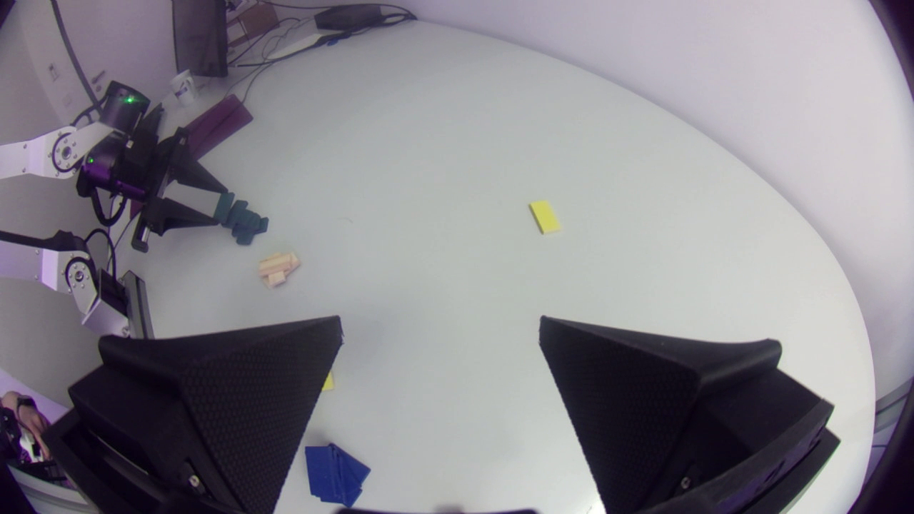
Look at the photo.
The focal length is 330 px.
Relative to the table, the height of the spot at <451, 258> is 0 mm.
